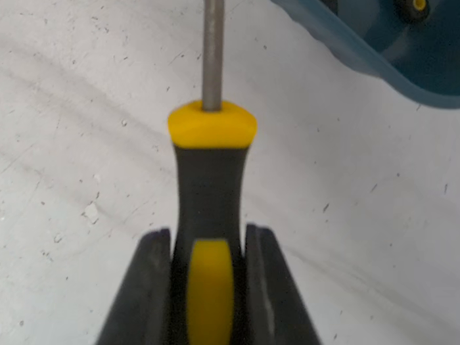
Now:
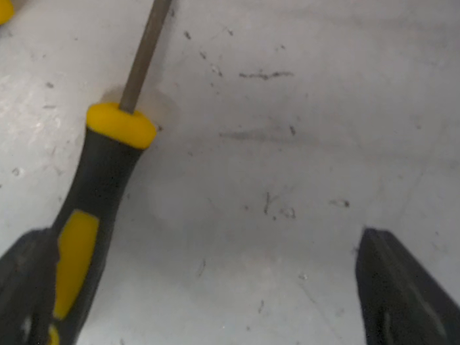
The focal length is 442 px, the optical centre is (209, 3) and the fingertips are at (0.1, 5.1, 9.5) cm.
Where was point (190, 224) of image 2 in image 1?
out of view
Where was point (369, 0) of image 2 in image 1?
[20, 66]
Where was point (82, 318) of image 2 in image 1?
out of view
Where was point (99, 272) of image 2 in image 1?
out of view
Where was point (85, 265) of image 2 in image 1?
out of view
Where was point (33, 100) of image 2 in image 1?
out of view
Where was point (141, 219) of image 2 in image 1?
out of view
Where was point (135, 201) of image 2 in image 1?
out of view
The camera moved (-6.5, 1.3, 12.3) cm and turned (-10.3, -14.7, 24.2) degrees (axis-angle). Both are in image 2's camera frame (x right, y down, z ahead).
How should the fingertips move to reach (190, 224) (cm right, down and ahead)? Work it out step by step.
In image 1: out of view, so can't triangulate
Depth ≈ 11.5 cm
Right of the camera ≈ -0.5 cm
Down from the camera ≈ 5.4 cm
From the fingertips = (right, down, depth) − fingertips = (-0.5, 5.4, 11.5) − (0.1, 5.1, 9.5) = (-0.6, 0.3, 2.0) cm
Between the fingers? no
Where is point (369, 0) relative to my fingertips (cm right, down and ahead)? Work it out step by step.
In image 1: (20, 66)
Lens distortion: small
With the camera's turn undone = (20, 66) rotated by (10.3, 14.7, -24.2) degrees = (165, 30)
Parallax in x = 165 − 369 = -204 px
Pixels from centre = 165 − 209 = -44 px
Depth = (focal length × move right − pixels from centre × move ahead) / parallax = (442 × (-6.5) − (-44) × 12.3) / (-204) = (-2873 − (-541.2)) / (-204) = -2331.8 / (-204) = 11.4 cm
Right of the camera = (x − centre x) × depth / focal length = (369 − 209) × 11.4 / 442 = 4.1 cm
Down from the camera = (y − centre y) × depth / focal length = (0 − 3) × 11.4 / 442 = -0.1 cm
From the fingertips = (right, down, depth) − fingertips = (4.1, -0.1, 11.4) − (0.1, 5.1, 9.5) = (4.0, -5.2, 1.9) cm
Between the fingers? no
